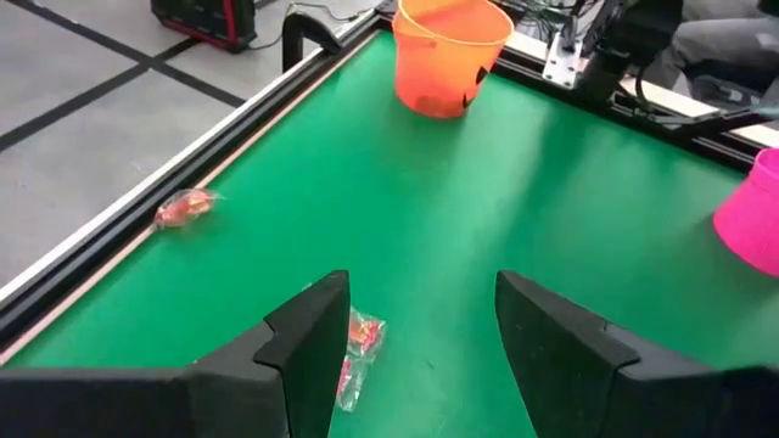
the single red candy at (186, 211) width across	2.7 centimetres.
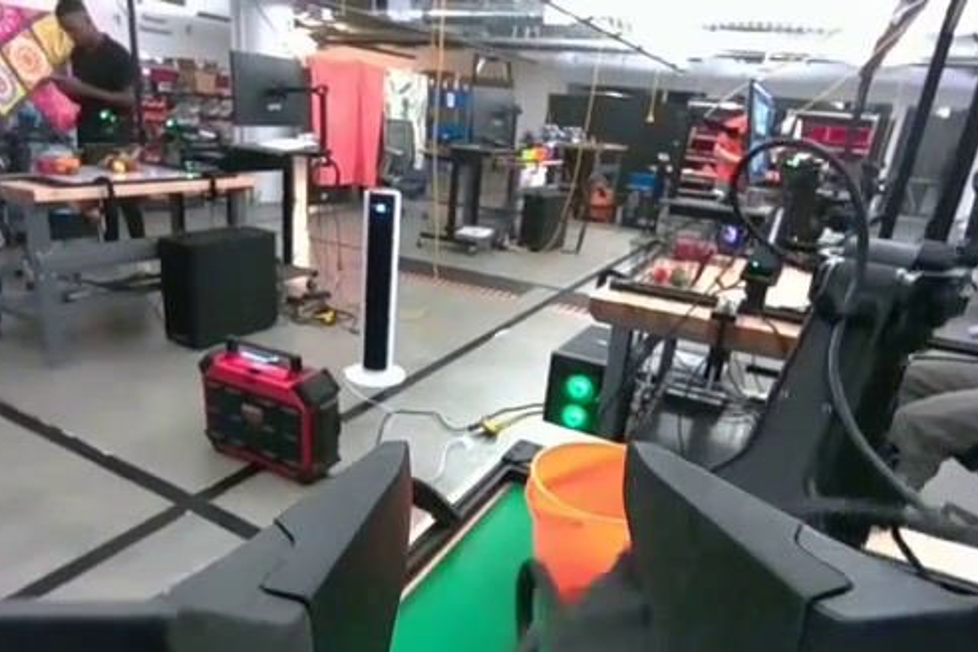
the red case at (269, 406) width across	54.9 centimetres.
